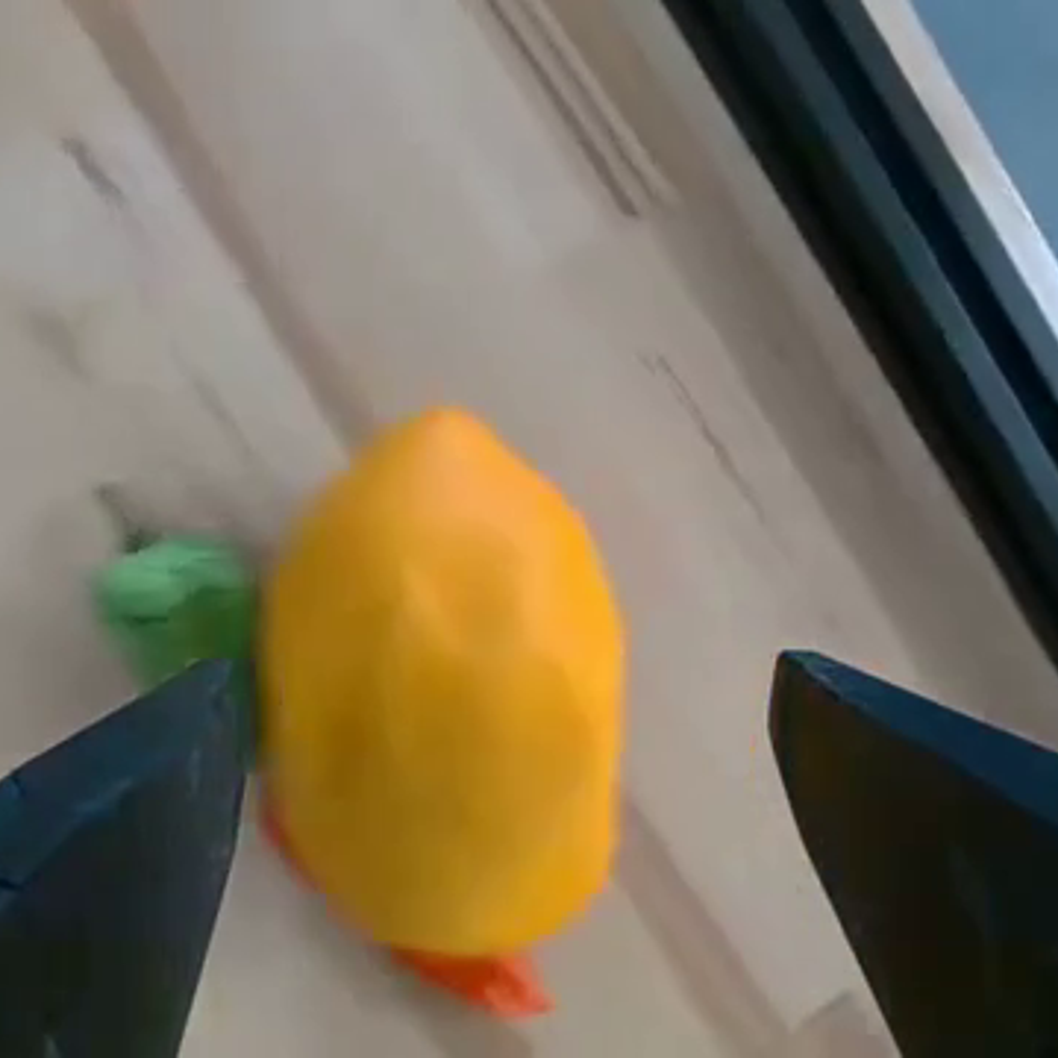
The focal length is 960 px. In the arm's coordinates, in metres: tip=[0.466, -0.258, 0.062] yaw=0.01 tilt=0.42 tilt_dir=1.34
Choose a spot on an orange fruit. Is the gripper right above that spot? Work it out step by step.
Orange fruit: pixel (442, 683)
Going straight down, the gripper lands at: (510, 685)
Gap right in the picture ≈ -0.008 m
Gap up in the picture ≈ 0.000 m
Picture right, in the arm's axes = (cos(yaw), sin(yaw)) = (cos(0.01), sin(0.01)) = (1.000, 0.010)
Picture up, in the arm's axes = (-sin(yaw), cos(yaw)) = (-0.010, 1.000)
Move = gap right × picture right + gap up × picture up = -0.008 × (1.000, 0.010) + 0.000 × (-0.010, 1.000) = (-0.008, 0.000) m
Goal = tip + move = (0.466, -0.258) + (-0.008, 0.000) = (0.458, -0.258) m
Length of the move = √((-0.008)² + 0.000²) = 0.008 m
Lined up (within 0.02 m)? 0.008 < 0.02, so yes
